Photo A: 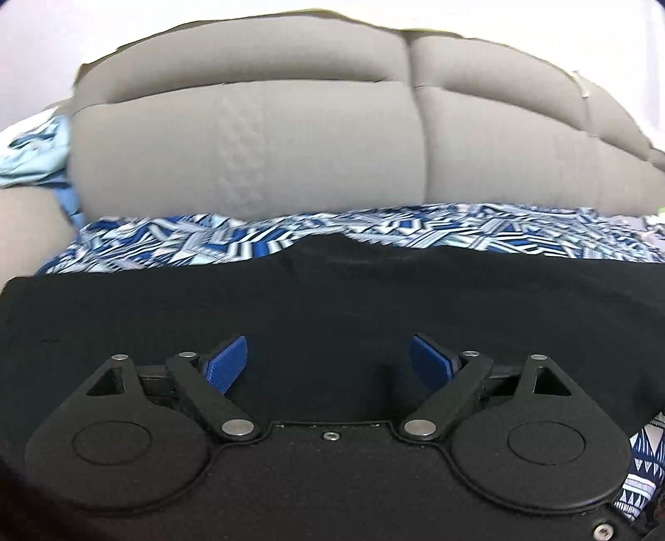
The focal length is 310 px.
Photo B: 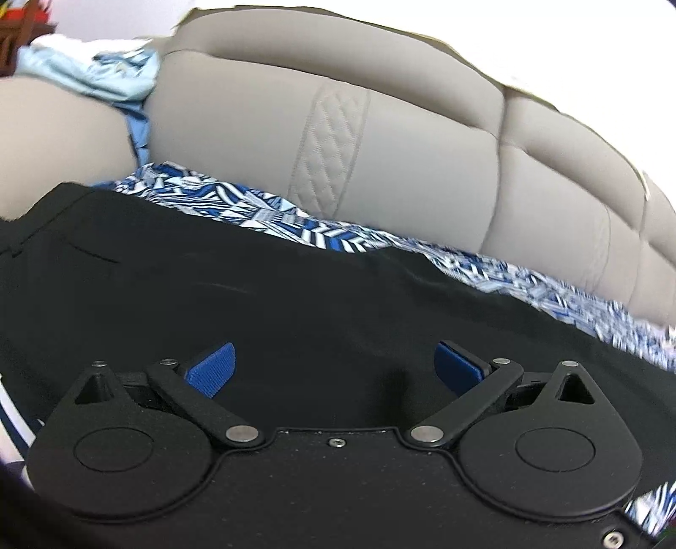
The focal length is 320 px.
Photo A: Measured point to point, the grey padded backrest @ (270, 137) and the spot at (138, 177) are 22.6 centimetres apart.
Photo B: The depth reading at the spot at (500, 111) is 53.7 centimetres.
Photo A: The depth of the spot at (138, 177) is 41.5 centimetres.
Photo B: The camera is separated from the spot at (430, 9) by 46.1 centimetres.
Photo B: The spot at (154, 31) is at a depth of 56.8 centimetres.
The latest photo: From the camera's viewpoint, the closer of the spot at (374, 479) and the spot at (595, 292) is the spot at (374, 479).
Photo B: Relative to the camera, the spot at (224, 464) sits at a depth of 4.9 centimetres.
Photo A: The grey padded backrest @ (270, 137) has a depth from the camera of 44.2 centimetres.
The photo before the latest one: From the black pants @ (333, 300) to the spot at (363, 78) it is 45.9 centimetres.
